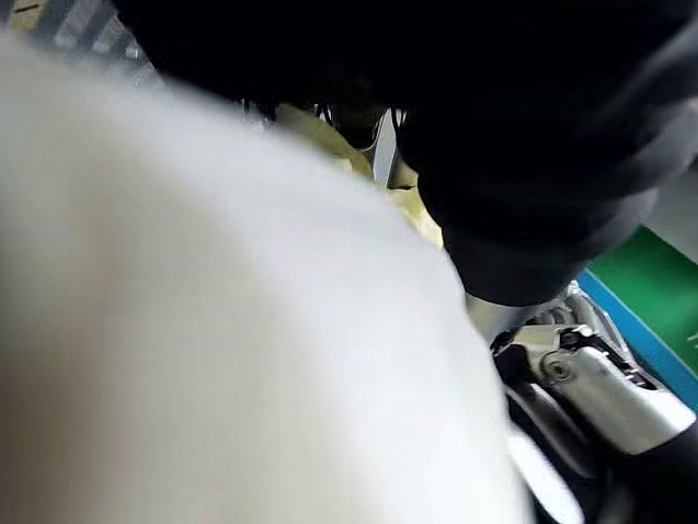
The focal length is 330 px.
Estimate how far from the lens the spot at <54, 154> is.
0.074 m
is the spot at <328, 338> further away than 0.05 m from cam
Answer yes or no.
yes
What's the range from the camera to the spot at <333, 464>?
0.065 m
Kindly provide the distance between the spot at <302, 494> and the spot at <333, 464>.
0.008 m
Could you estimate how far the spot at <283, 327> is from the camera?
0.072 m
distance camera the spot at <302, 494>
0.062 m
